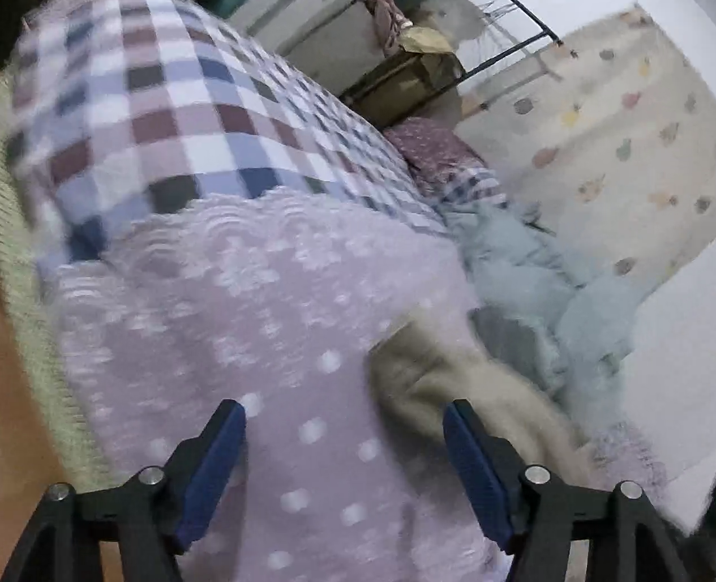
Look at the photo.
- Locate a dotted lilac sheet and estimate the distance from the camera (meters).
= 258,319, 0.132m
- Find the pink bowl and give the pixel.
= no pink bowl in this image
